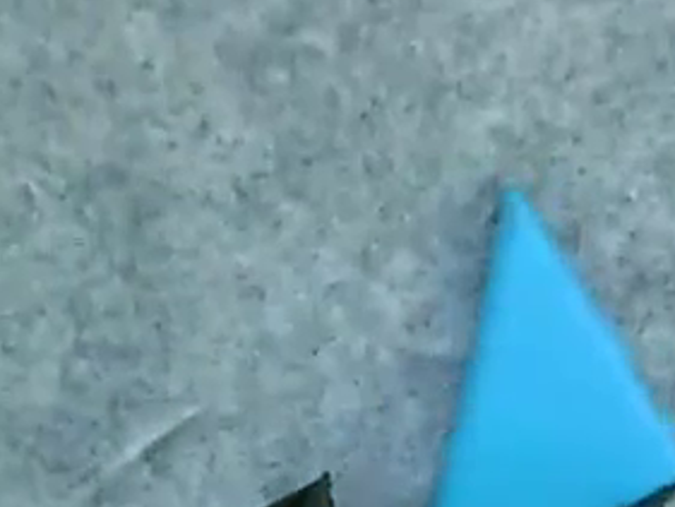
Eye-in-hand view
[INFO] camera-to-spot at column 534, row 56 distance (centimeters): 11.0
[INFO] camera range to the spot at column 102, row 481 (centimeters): 12.5
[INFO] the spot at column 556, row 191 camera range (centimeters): 11.3
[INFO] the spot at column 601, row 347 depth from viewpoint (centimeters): 10.8
